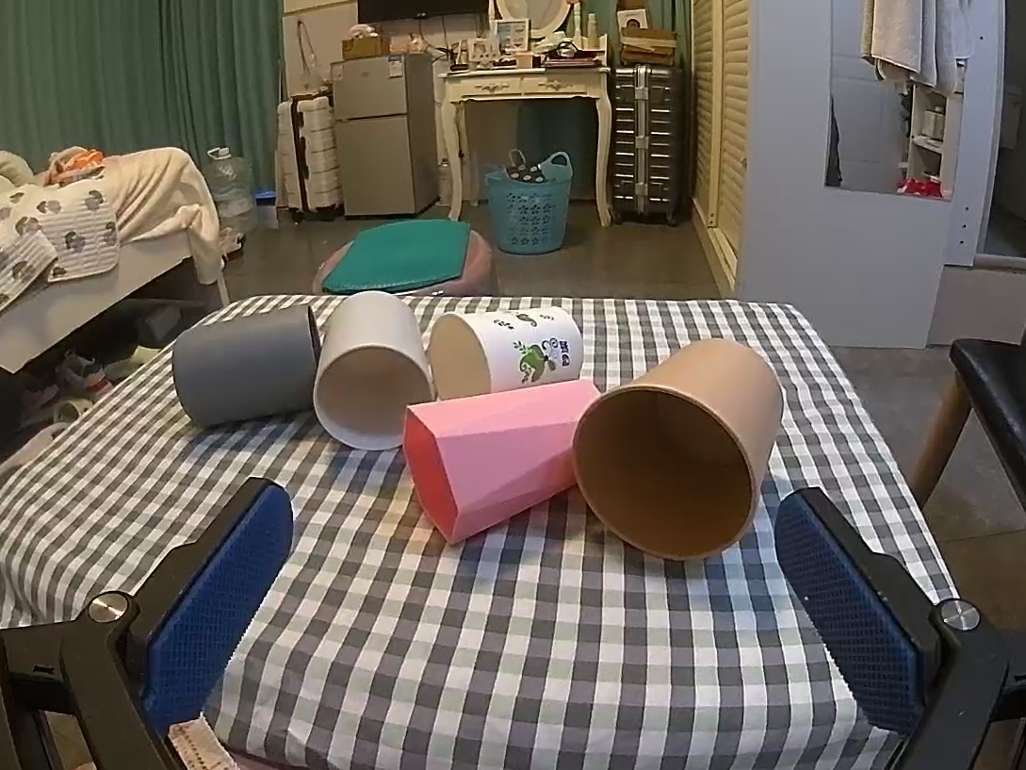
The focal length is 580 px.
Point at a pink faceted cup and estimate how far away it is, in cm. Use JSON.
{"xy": [500, 453], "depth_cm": 25.9}
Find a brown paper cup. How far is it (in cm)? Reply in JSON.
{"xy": [679, 449], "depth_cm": 31.0}
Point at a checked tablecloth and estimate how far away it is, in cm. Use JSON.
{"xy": [538, 637], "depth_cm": 21.2}
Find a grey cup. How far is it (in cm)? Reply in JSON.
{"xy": [243, 364], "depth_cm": 34.2}
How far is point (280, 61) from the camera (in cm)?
301.5
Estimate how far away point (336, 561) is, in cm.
25.3
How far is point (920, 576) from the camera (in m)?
0.216
